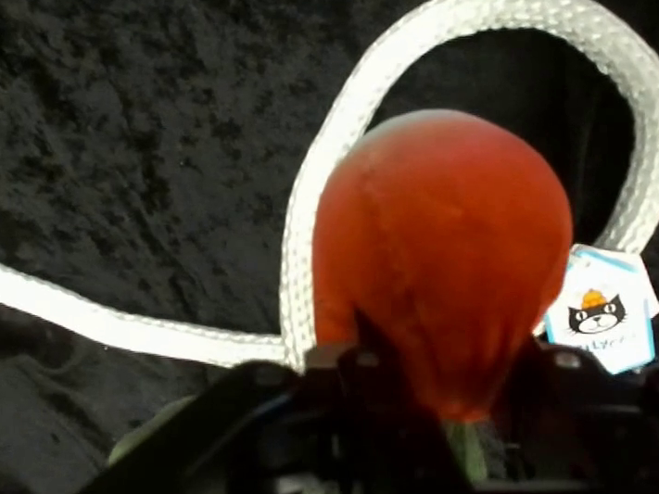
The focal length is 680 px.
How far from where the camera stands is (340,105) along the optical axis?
22.7cm

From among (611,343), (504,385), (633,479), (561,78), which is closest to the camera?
(633,479)

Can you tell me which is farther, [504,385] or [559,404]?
[504,385]

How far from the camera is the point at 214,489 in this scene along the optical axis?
0.320ft

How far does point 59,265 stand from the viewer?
0.860 ft

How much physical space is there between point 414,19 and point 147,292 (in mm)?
140

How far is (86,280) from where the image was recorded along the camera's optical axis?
0.860 ft

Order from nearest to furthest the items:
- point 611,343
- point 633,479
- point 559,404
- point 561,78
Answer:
point 633,479
point 559,404
point 561,78
point 611,343

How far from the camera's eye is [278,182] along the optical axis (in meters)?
0.241

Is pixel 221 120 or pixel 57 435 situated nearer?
pixel 221 120

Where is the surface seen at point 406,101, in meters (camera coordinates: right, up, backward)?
(0.025, 0.049, -0.227)

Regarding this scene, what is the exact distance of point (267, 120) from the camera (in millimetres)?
235

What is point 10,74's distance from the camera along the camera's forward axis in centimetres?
24.2

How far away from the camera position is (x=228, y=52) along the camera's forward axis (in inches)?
9.03

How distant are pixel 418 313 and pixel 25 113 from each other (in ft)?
0.583

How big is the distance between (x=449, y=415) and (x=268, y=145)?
0.127m

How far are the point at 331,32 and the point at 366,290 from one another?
110mm

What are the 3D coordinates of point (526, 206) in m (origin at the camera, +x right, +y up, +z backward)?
(0.043, 0.009, -0.150)

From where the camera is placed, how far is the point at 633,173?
216mm

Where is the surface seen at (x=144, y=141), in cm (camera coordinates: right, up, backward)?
(-6.7, 3.8, -24.2)

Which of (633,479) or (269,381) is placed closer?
(633,479)

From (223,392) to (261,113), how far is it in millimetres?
139

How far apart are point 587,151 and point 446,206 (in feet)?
0.322
